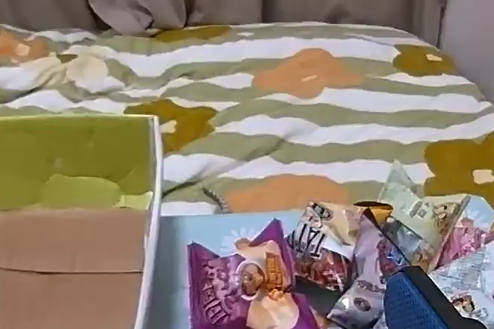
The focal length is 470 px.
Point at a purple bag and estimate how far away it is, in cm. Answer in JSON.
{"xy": [245, 310], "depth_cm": 33.3}
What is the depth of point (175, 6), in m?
1.31
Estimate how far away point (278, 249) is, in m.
0.38
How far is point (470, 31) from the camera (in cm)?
124.4
